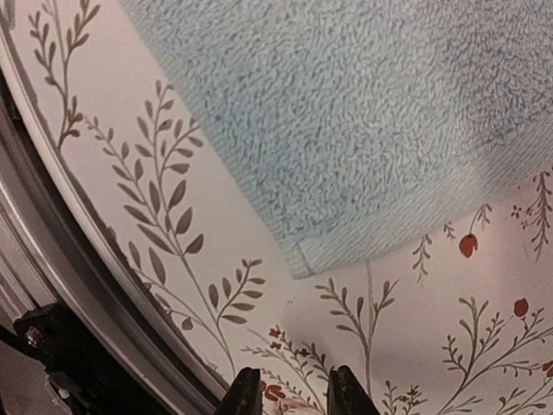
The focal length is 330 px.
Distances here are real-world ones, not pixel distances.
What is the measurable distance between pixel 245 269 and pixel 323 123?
49 mm

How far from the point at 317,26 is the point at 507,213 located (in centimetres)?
6.9

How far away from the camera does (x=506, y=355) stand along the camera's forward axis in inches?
3.75

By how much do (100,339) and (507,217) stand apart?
16.9cm

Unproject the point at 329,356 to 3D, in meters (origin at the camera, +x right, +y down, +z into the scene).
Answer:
(0.019, 0.053, 0.109)

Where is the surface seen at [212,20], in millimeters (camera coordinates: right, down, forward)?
(-16, -45, 70)

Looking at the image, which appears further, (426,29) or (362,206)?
(362,206)

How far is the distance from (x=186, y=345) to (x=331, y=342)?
2.33 inches

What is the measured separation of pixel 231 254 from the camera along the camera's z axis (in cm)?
9.8

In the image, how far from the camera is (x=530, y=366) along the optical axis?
0.096 meters

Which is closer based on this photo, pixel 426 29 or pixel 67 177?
pixel 426 29

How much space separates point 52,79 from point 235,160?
0.069 meters

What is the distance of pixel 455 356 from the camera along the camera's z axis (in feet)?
0.326

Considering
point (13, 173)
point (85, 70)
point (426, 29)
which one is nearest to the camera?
point (426, 29)

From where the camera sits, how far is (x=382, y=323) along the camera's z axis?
0.323 feet

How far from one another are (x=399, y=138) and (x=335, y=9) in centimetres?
3.4

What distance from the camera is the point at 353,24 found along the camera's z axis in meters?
0.065

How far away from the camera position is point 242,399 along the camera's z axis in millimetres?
73

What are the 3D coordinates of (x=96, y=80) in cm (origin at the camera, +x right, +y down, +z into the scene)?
(-5.3, -3.7, 8.3)

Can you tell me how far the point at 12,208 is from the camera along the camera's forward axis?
113 millimetres

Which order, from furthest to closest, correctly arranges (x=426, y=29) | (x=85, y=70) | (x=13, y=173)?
(x=13, y=173)
(x=85, y=70)
(x=426, y=29)

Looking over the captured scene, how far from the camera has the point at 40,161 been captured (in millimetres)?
111
